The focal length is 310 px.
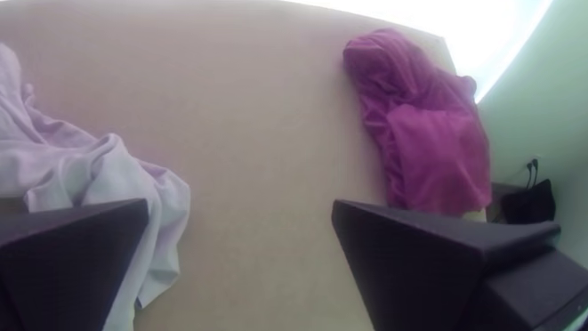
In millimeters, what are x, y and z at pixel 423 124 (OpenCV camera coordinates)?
(146, -42, 317)

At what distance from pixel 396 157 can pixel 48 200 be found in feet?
1.104

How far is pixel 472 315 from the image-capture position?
0.048m

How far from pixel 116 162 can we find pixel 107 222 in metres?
0.163

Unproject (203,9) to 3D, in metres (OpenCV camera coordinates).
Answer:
(-0.143, -0.255, 0.438)

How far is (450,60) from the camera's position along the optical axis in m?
0.469

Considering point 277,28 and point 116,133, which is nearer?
point 116,133

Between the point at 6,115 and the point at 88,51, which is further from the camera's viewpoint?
the point at 88,51

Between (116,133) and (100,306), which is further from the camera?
(116,133)

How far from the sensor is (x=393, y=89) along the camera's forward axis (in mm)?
370

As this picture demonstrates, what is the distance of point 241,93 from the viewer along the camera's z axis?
1.223 feet

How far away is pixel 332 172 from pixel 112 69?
1.083 ft

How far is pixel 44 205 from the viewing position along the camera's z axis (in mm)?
183

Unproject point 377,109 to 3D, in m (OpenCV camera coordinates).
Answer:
(0.105, -0.066, 0.366)

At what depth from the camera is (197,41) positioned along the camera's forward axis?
0.403 metres

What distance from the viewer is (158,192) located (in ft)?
0.860

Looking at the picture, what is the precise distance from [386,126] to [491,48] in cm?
56.8

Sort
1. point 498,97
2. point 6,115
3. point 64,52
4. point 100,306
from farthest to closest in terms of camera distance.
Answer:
point 498,97, point 64,52, point 6,115, point 100,306

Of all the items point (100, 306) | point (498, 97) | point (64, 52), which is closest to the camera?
point (100, 306)

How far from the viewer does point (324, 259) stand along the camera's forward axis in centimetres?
30.1

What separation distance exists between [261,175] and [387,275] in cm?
25.8

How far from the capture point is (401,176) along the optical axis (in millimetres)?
318
